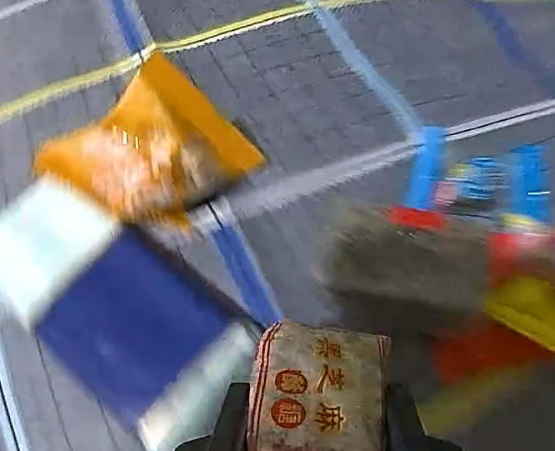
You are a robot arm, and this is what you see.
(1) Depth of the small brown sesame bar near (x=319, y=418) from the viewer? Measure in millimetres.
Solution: It's roughly 100 millimetres from the lens.
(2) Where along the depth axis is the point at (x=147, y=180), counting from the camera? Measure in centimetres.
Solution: Maybe 18 centimetres.
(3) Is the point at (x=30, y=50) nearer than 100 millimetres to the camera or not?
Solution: No.
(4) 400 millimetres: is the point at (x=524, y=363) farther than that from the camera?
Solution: No.
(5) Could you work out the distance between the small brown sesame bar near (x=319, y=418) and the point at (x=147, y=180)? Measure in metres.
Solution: Approximately 0.11 metres.
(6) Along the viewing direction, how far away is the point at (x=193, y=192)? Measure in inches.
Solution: Somewhere near 8 inches.
